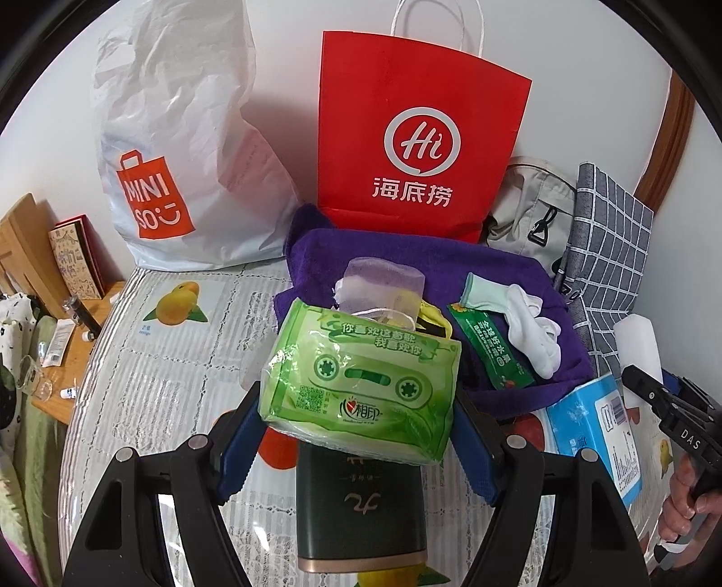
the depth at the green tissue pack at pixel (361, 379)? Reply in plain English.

The depth is 0.099 meters.

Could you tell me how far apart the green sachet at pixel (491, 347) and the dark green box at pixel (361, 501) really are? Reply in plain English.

Roughly 0.219 meters.

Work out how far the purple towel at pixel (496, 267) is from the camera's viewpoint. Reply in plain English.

It's roughly 0.352 meters from the lens.

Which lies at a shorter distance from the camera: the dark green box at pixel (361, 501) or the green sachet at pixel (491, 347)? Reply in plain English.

The dark green box, I think.

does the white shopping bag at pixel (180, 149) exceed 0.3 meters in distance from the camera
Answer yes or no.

No

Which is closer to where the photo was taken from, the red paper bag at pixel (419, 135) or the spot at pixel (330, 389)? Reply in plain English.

The closer one is the spot at pixel (330, 389).

